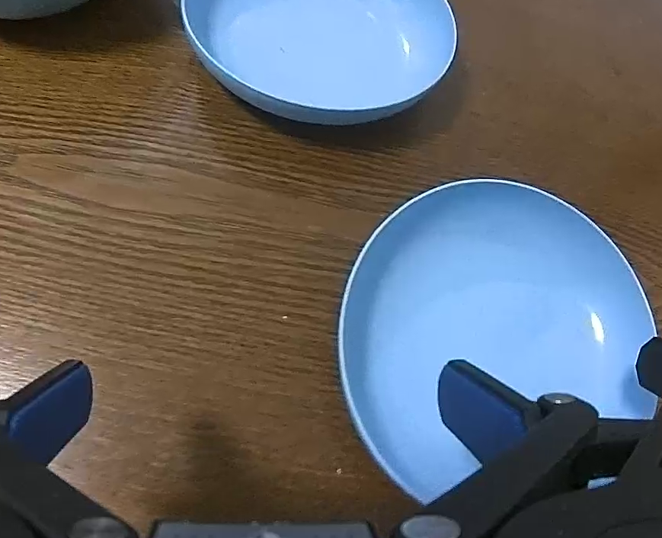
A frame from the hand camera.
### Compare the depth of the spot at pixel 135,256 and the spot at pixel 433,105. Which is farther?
The spot at pixel 433,105

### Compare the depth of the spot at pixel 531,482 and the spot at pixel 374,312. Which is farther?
The spot at pixel 374,312

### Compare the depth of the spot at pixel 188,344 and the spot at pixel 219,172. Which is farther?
The spot at pixel 219,172

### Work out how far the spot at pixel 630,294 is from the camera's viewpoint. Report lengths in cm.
22.9 centimeters

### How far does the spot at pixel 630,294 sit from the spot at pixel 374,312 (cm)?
11.7 centimeters

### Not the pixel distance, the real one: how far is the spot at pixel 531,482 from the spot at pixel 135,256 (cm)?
19.3 centimeters

